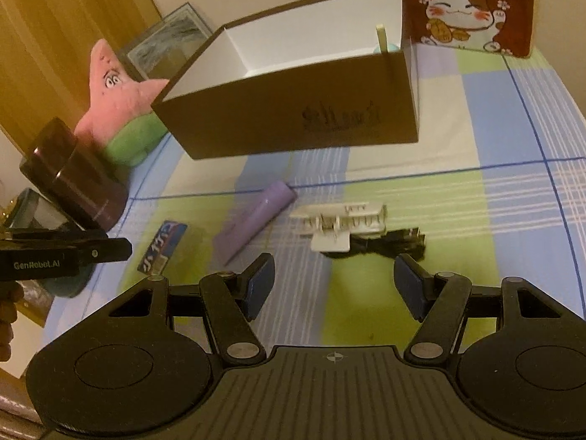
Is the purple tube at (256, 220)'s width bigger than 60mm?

Nope

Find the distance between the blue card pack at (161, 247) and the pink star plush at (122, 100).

0.302m

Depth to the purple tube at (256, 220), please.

0.325m

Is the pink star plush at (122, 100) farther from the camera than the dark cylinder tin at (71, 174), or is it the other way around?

The pink star plush

